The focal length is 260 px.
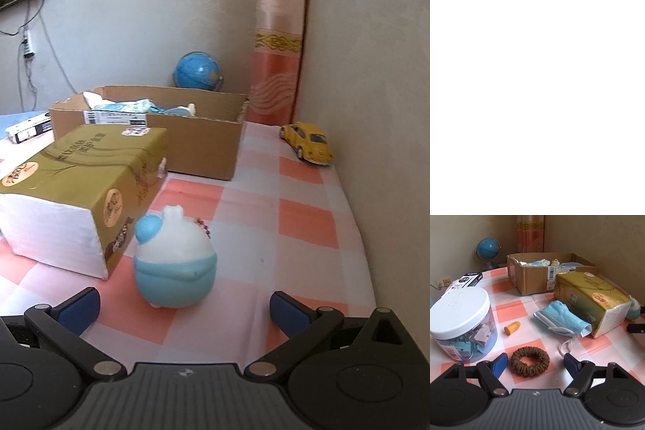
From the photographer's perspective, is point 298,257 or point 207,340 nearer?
point 207,340

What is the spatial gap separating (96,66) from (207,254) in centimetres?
143.1

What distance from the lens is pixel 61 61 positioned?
3.670 ft

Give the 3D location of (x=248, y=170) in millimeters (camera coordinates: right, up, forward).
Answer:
(38, 50, 292)

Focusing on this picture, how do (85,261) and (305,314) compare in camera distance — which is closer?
(305,314)

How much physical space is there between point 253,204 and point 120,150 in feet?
0.41

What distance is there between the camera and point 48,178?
140 millimetres

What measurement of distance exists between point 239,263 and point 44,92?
167.8 cm

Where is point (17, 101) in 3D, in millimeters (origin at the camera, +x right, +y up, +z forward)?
(-1284, 797, 1272)

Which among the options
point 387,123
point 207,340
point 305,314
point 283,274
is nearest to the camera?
point 305,314

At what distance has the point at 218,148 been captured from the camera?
24.6 cm

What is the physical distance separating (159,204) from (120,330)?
0.405 ft

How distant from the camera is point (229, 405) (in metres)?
0.04

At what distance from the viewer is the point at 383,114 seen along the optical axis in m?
0.20

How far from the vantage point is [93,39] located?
104.2 centimetres

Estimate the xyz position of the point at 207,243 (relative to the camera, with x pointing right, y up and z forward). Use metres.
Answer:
(-0.004, -0.014, 0.132)

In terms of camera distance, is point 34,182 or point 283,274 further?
point 283,274

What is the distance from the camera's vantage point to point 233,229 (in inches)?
8.12

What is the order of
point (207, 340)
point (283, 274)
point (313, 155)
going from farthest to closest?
point (313, 155)
point (283, 274)
point (207, 340)

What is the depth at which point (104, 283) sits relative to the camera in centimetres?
15.2

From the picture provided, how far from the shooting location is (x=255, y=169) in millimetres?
298

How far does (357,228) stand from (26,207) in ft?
0.89

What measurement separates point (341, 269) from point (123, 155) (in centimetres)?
17.7
